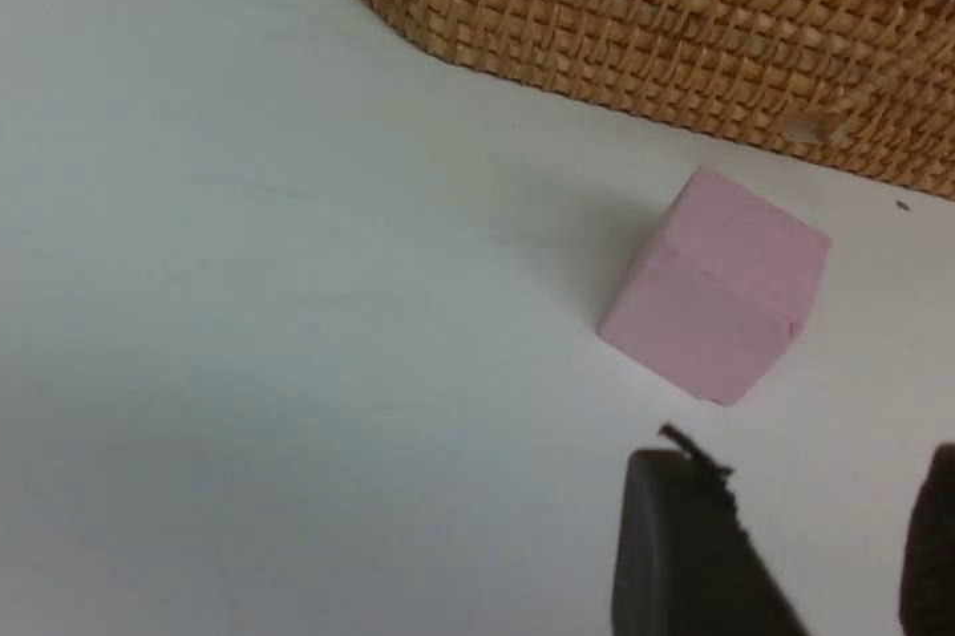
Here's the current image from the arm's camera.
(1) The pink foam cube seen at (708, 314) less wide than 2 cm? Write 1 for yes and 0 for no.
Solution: 0
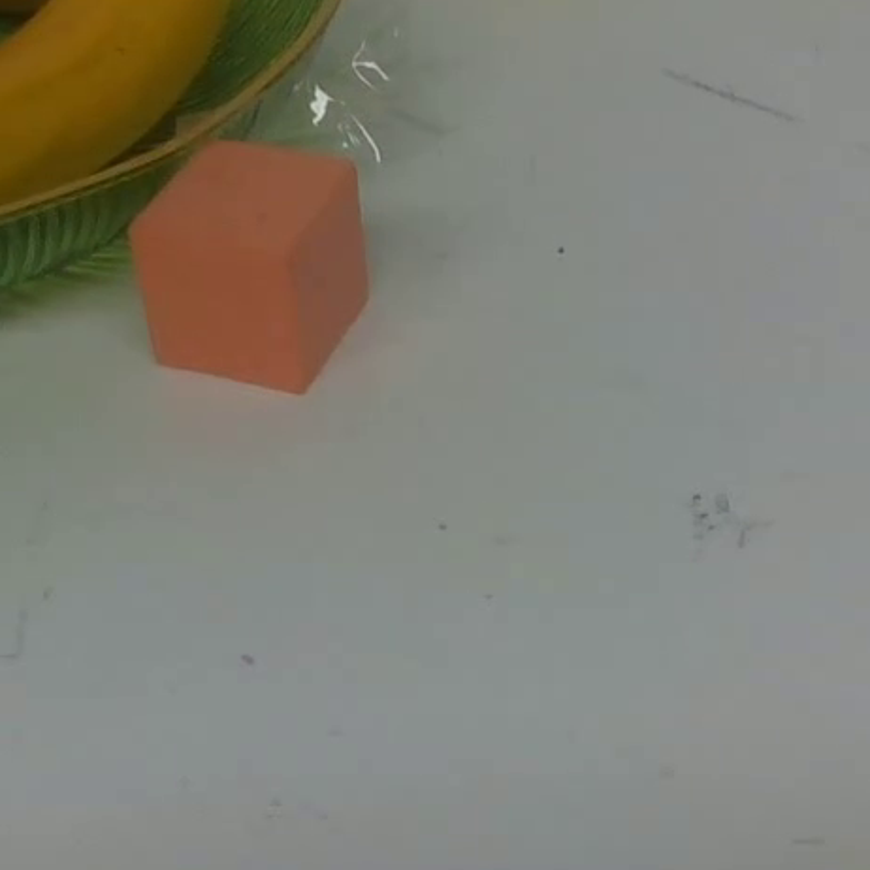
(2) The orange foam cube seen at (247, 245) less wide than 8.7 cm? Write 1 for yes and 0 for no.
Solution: 1
